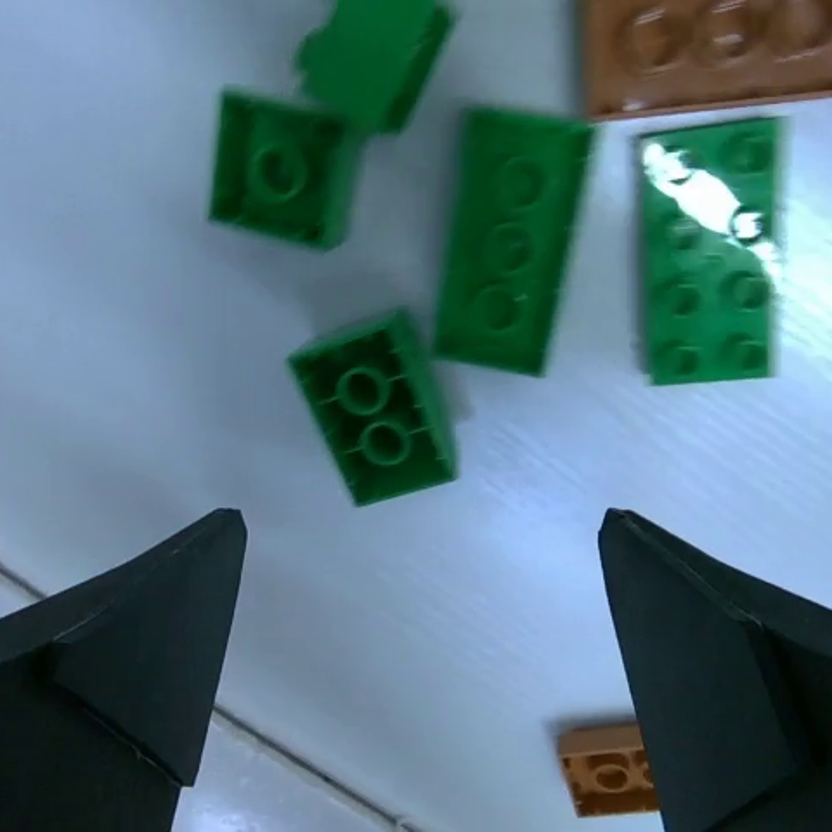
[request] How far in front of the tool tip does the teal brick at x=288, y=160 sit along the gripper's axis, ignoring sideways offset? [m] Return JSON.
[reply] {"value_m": 0.075}
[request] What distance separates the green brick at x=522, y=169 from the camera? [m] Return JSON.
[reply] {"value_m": 0.166}
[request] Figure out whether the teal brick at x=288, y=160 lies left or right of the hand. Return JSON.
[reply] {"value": "left"}
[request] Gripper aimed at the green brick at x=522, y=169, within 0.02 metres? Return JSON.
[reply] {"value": false}
